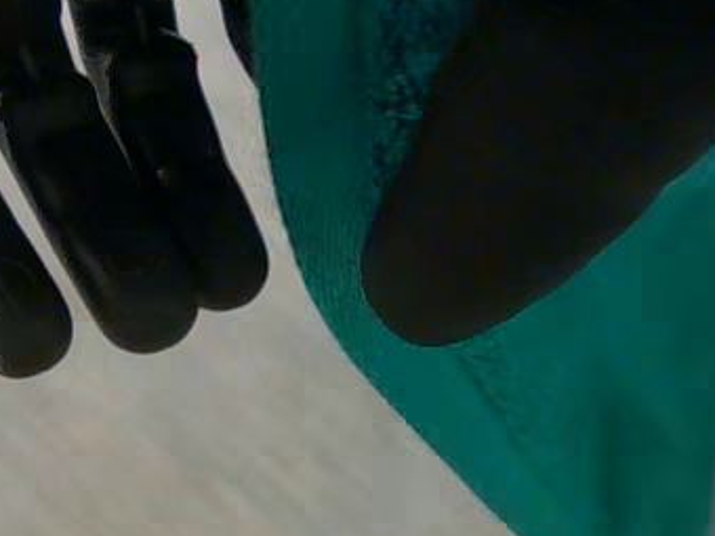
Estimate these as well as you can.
Operator: In this picture, how far from the camera is the spot at x=131, y=455? Measure in inches.
Robot: 19.6
Operator: In this picture, how far from the camera is the spot at x=148, y=389? Measure in inches.
Robot: 20.0
Operator: In this picture, how far from the camera is the spot at x=467, y=501? Measure in inches.
Robot: 20.3
Operator: In this picture, how far from the camera is the spot at x=240, y=425? Measure in inches.
Robot: 20.1
Operator: In this picture, how far from the camera is the spot at x=356, y=520? Measure in inches.
Robot: 19.9
Operator: In this picture, how far from the camera is the spot at x=198, y=358? Measure in inches.
Robot: 20.3
